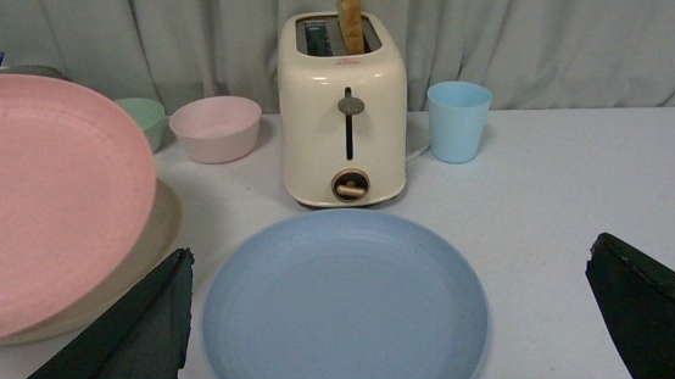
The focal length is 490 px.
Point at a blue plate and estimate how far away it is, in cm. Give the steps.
Pixel: (346, 316)
Opposite edges: (202, 319), (487, 319)
Span in pixels = 487 − 202 = 285 px
Physical span ≈ 22.0 cm
Distance = focal length × physical span / span in pixels = 490 × 22.0 / 285 = 37.8 cm
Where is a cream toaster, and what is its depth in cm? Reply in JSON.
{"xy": [344, 100], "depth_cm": 44.2}
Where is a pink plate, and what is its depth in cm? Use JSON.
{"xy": [48, 166], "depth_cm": 40.6}
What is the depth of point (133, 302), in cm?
8.4
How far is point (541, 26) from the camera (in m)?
0.633
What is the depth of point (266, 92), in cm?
68.6
